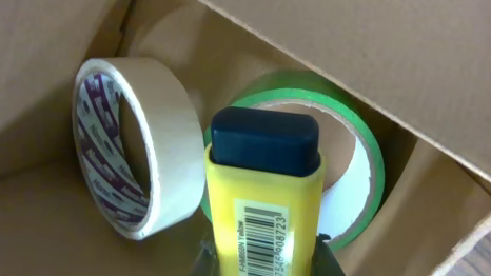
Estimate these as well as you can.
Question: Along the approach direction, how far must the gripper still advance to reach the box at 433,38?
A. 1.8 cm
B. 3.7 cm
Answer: B

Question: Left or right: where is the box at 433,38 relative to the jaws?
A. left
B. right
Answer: B

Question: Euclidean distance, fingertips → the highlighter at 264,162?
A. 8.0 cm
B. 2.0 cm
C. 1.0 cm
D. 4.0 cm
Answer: D

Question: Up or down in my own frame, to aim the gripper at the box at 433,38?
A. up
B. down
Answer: A

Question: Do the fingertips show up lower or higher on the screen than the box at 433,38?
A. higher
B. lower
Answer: B

